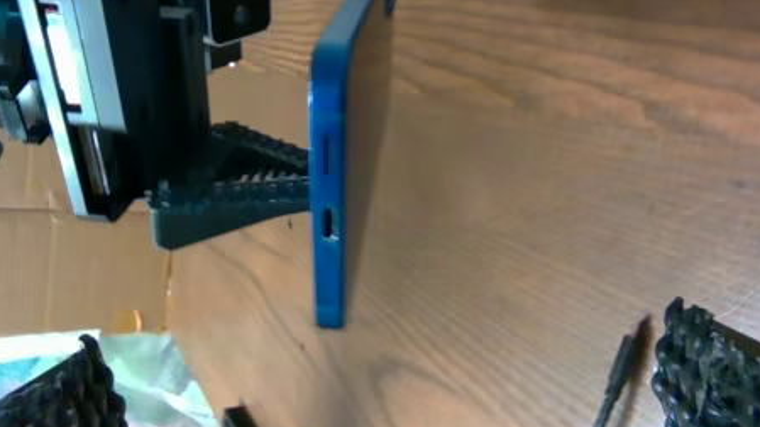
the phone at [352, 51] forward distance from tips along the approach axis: 5.1 centimeters
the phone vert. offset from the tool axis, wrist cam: up by 4.6 centimeters
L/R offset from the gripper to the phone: left by 0.4 centimeters
